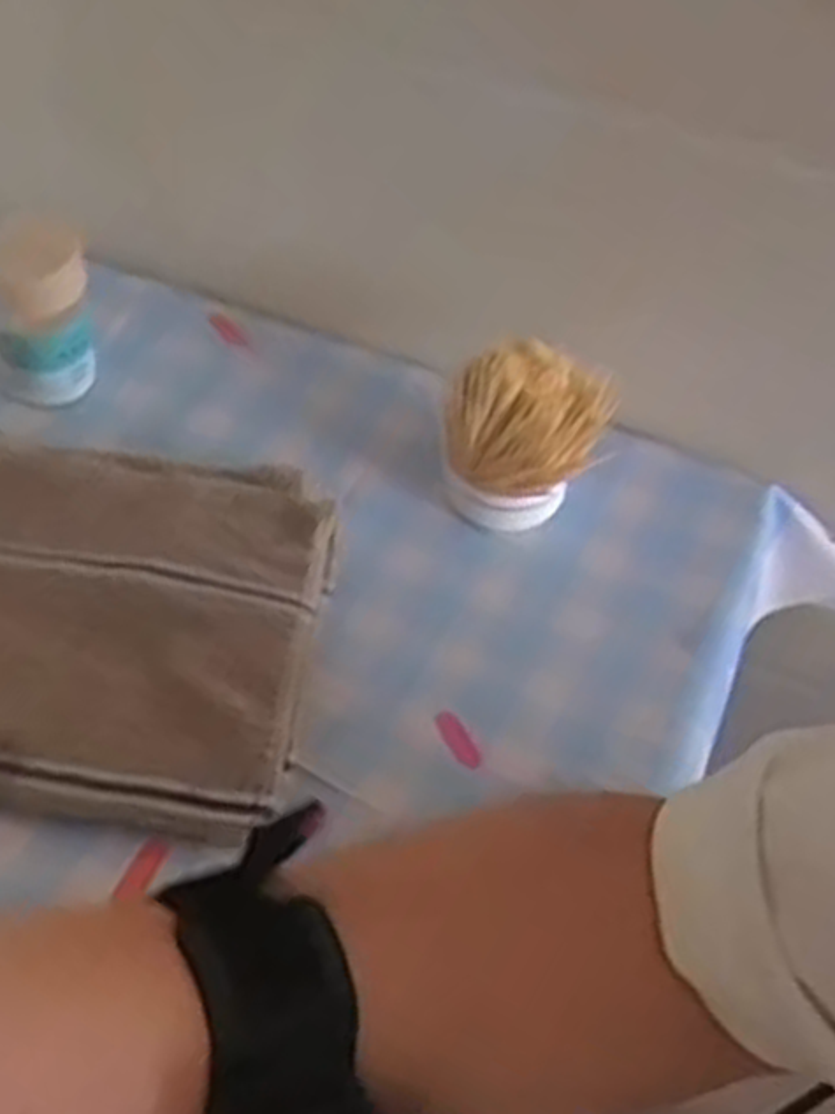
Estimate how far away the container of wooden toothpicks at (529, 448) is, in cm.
63.3
